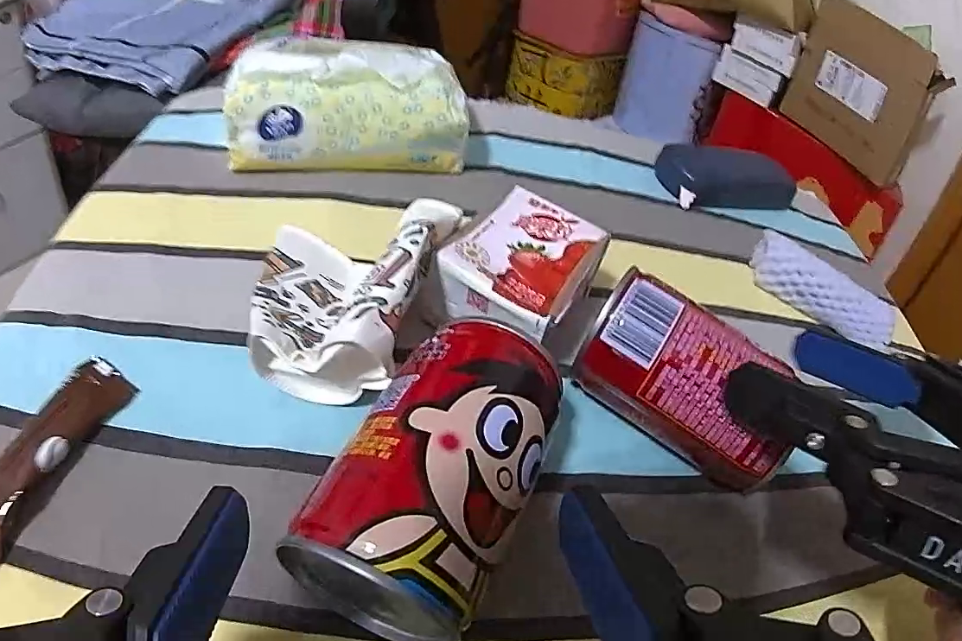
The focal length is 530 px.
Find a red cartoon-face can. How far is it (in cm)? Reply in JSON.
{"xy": [402, 532], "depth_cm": 10.6}
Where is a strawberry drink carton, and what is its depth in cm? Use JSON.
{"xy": [522, 267], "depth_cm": 19.6}
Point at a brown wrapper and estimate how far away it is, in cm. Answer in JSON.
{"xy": [94, 392], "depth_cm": 16.6}
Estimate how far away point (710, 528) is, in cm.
16.2
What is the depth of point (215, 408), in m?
0.175
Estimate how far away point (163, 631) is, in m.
0.067
